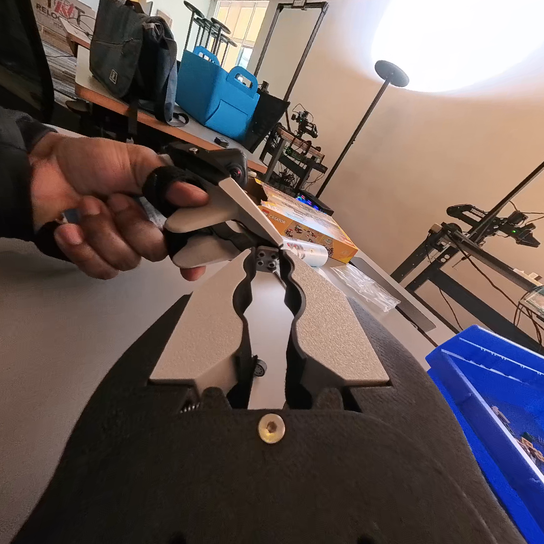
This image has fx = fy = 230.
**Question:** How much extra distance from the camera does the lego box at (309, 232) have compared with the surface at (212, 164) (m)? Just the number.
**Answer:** 0.33

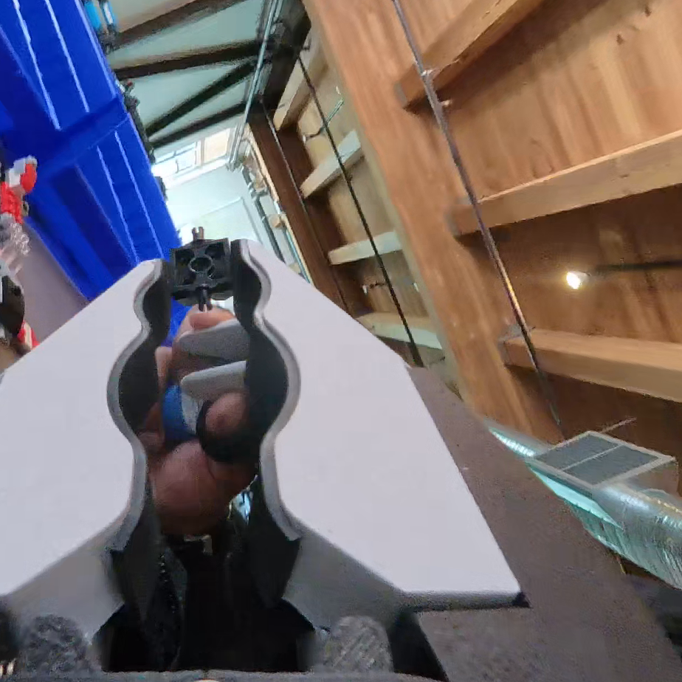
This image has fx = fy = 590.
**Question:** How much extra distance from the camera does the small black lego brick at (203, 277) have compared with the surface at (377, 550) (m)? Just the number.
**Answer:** 0.07

